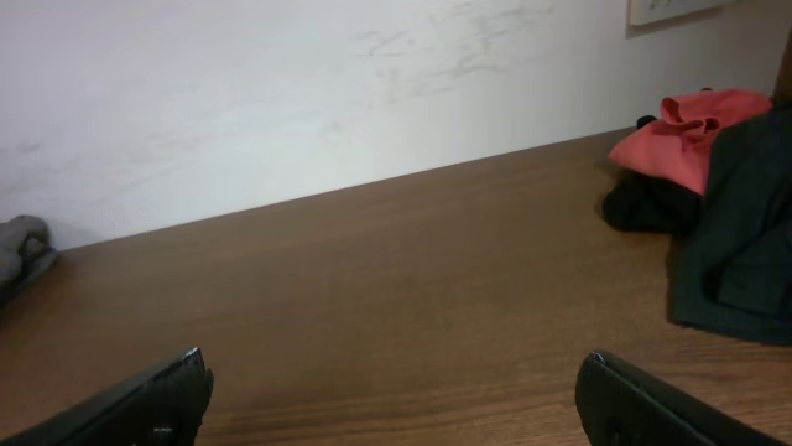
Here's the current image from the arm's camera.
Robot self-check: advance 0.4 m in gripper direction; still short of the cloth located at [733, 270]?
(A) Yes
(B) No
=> B
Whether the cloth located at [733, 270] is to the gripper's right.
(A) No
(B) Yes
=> B
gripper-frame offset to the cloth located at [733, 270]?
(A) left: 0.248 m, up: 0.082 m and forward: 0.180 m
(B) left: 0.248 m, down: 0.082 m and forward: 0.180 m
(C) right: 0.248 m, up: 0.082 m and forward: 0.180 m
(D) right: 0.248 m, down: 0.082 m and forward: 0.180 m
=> D
